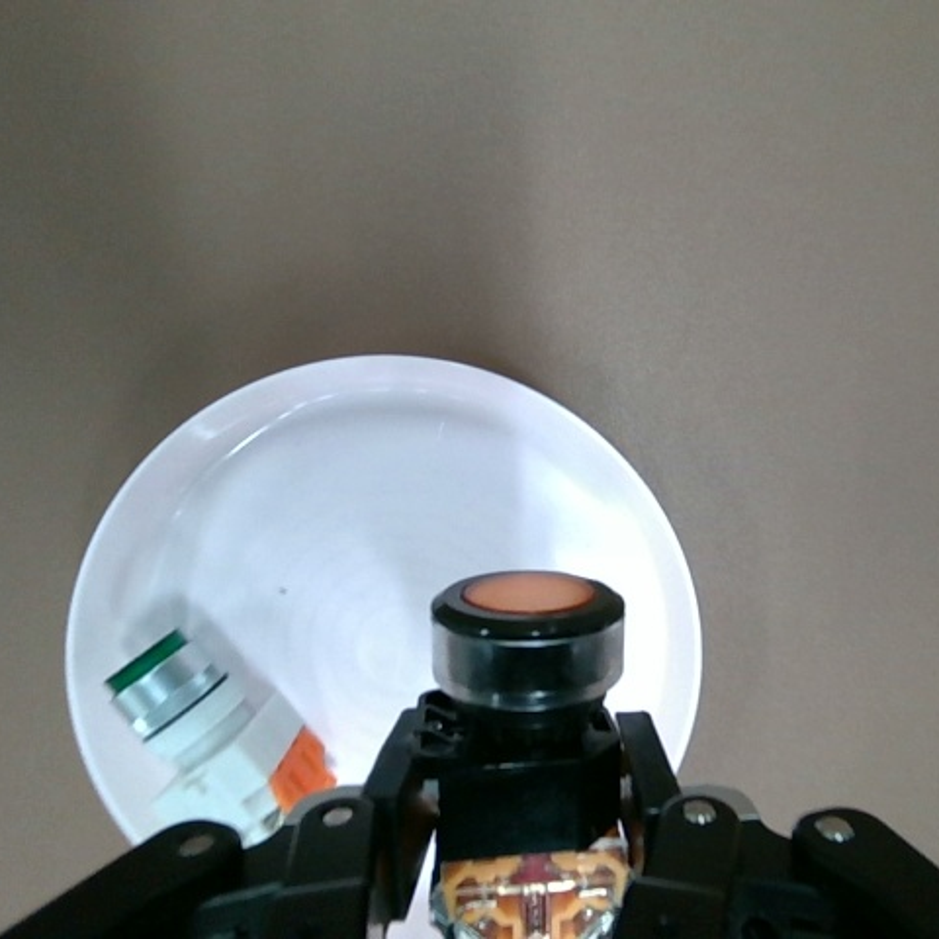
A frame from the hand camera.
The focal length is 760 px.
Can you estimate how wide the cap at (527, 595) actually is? around 3.3 centimeters
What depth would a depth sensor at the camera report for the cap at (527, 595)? around 14.3 centimeters
